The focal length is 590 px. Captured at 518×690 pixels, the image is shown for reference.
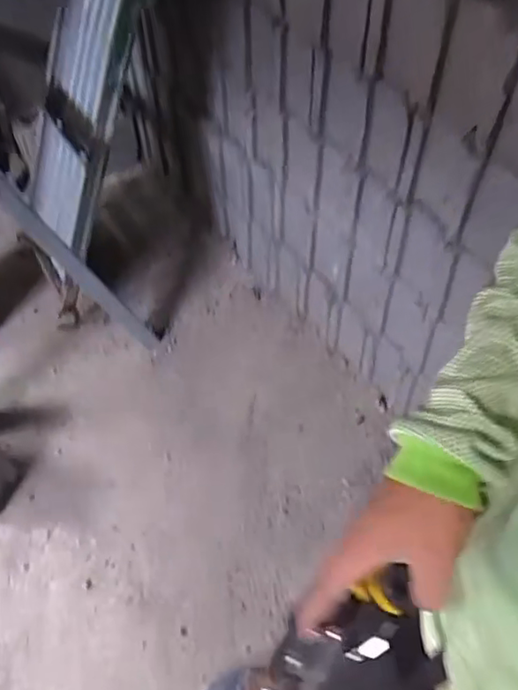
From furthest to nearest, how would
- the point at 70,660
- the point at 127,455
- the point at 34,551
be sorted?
the point at 127,455, the point at 34,551, the point at 70,660

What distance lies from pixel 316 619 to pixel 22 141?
2.088 meters

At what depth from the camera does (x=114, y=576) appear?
1.315m

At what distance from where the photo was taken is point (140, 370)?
5.483 feet

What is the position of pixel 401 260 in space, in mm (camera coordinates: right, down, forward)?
(312, -180, 1345)

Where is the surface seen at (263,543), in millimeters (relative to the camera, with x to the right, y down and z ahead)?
(10, 469, 1358)

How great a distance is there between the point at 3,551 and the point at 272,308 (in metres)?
0.992

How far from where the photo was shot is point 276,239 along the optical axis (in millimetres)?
1686

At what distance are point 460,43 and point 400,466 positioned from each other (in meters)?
0.876

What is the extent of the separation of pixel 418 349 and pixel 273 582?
0.642 metres

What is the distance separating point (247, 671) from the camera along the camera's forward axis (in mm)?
1147

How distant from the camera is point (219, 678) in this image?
1.134 m

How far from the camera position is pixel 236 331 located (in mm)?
1766

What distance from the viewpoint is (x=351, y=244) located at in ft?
4.859

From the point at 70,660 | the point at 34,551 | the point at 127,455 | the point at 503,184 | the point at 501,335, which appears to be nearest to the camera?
the point at 501,335

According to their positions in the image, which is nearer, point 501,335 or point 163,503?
point 501,335

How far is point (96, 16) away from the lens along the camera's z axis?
1.434 m

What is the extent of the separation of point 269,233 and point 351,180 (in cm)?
34.3

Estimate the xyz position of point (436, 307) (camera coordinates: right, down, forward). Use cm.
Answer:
(39.0, -7.6, 134.7)

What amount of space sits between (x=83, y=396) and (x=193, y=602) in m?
0.651

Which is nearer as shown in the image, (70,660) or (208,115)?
(70,660)

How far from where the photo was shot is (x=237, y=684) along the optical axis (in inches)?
44.19

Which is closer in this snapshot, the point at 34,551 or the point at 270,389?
the point at 34,551
